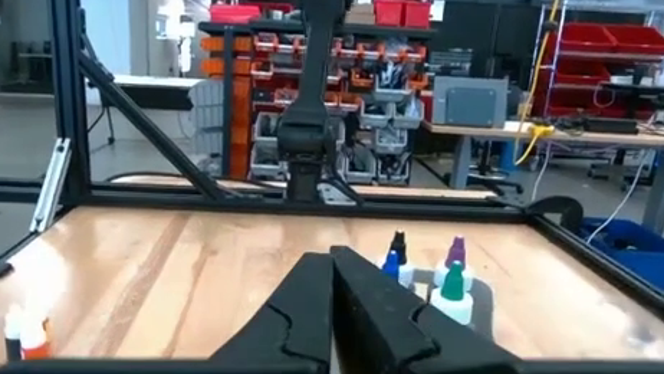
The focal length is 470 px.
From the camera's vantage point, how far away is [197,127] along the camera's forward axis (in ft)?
8.768

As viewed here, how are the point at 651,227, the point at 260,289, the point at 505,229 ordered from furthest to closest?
the point at 651,227 > the point at 505,229 > the point at 260,289

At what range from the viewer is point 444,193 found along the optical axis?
87.5cm

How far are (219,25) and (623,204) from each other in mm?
2983

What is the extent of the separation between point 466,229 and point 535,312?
0.238 m

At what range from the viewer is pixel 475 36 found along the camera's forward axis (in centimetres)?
382.2

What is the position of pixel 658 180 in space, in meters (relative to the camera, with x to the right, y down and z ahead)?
(1.834, -0.038, 2.818)

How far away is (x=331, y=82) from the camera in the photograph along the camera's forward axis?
7.371 ft

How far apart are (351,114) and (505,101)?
72.6 cm

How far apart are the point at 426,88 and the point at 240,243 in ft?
6.313

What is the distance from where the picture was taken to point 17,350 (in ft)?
1.134

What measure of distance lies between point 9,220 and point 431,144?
8.811ft

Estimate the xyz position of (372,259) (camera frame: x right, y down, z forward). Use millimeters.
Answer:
(50, 93, 605)

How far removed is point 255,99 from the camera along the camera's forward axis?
2384 millimetres

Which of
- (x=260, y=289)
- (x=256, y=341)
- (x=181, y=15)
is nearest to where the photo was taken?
(x=256, y=341)

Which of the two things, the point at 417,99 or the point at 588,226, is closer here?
the point at 417,99

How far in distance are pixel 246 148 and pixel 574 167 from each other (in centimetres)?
332.8

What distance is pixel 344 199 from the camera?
2.498 feet

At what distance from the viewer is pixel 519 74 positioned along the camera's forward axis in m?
3.860

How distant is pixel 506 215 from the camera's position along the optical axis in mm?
782

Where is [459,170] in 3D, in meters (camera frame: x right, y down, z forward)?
(0.699, -0.093, 2.684)

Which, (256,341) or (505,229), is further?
(505,229)

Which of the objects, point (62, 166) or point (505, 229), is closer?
point (62, 166)
